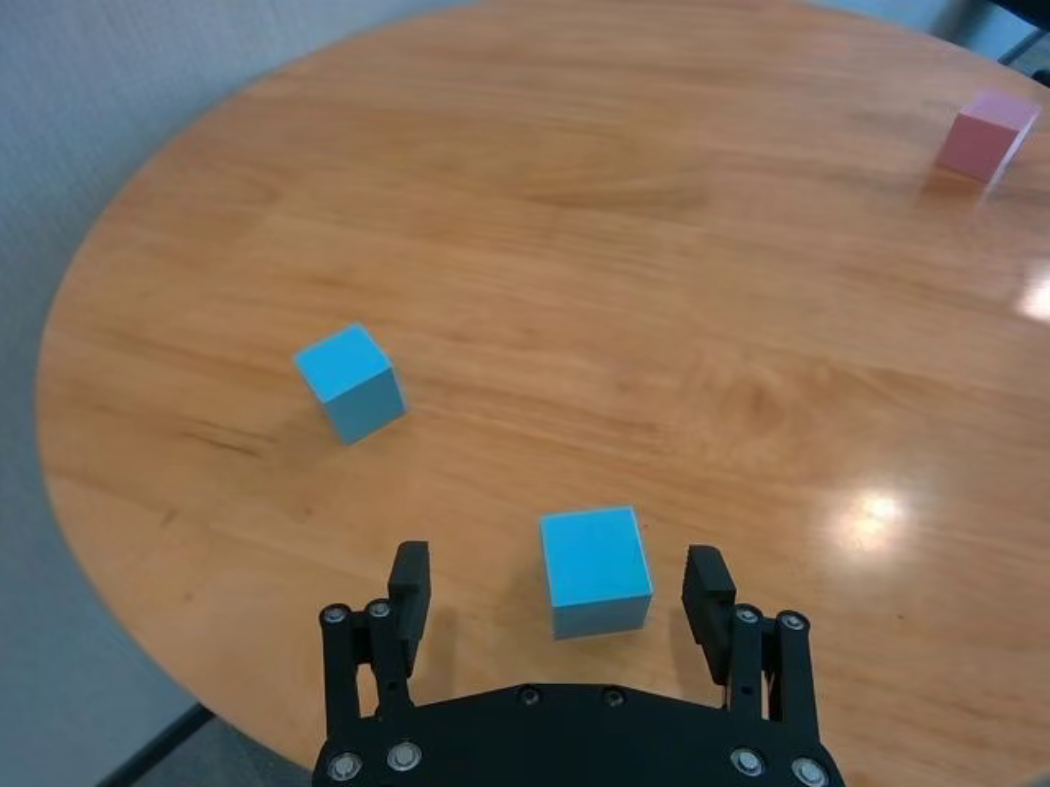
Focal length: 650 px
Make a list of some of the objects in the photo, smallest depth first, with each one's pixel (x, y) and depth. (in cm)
1. blue cube: [599, 582]; 18.9 cm
2. blue cube: [356, 384]; 24.5 cm
3. pink cube: [990, 131]; 32.9 cm

